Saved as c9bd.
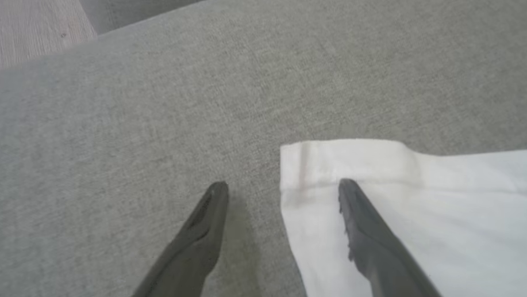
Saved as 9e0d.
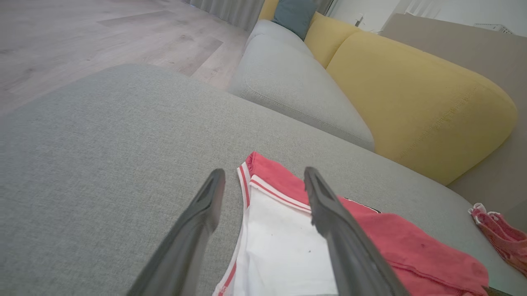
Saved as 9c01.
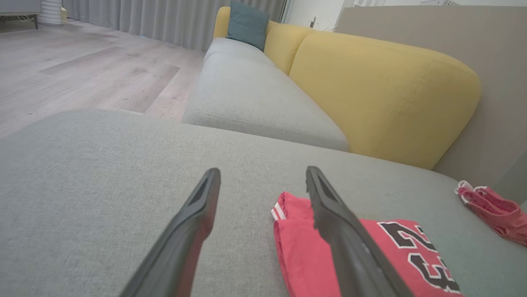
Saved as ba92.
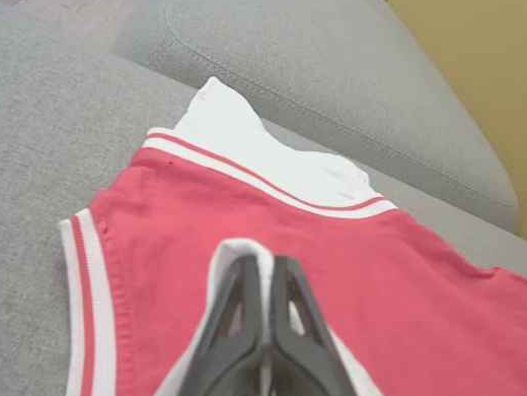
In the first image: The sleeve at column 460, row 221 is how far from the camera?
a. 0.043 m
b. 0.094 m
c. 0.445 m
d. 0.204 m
b. 0.094 m
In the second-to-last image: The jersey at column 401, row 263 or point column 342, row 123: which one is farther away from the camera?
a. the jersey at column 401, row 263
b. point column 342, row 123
b. point column 342, row 123
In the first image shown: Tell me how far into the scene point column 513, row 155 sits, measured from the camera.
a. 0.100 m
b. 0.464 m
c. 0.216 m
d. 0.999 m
a. 0.100 m
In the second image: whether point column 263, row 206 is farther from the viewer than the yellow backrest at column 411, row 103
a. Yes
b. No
b. No
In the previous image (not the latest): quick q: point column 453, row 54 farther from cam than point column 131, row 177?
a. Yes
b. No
a. Yes
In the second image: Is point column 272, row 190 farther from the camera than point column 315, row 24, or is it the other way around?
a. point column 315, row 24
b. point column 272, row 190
a. point column 315, row 24
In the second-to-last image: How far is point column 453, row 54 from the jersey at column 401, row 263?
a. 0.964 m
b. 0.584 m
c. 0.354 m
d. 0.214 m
a. 0.964 m
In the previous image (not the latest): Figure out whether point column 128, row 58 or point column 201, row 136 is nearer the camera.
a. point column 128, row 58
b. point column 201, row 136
b. point column 201, row 136
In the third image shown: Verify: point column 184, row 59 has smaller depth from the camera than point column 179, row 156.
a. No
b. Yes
a. No
